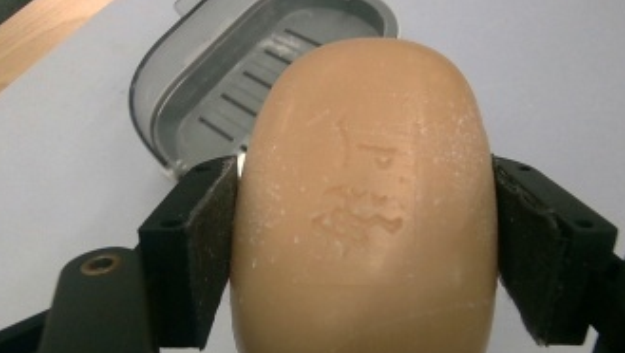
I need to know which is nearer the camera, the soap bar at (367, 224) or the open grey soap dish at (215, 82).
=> soap bar
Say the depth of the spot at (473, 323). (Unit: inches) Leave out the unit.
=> 3.1
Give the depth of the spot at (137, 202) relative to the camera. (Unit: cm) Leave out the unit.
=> 22.4
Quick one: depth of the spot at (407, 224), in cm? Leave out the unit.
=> 7.7
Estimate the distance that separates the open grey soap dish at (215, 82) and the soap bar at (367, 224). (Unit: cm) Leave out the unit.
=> 15.7
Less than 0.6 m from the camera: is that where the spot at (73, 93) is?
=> yes
